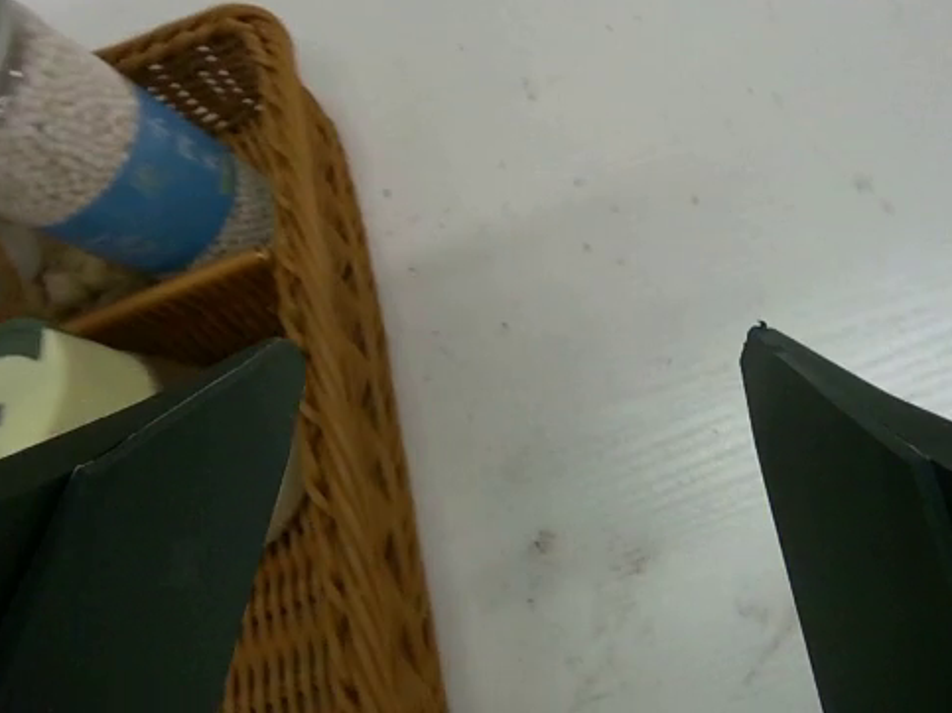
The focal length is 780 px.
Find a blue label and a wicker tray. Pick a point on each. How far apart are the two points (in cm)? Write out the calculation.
Blue label: pixel (168, 199), depth ≈ 26.1 cm
Wicker tray: pixel (338, 639), depth ≈ 20.3 cm
Offset in the image plane ≈ 14.0 cm
Depth offset = 26.1 − 20.3 = 5.8 cm
Total distance = √(offset in the image plane² + depth offset²) = √(14.0² + 5.8²) = 15.2 cm
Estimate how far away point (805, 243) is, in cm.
28.2
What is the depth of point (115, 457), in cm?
8.7
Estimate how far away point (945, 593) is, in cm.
7.4
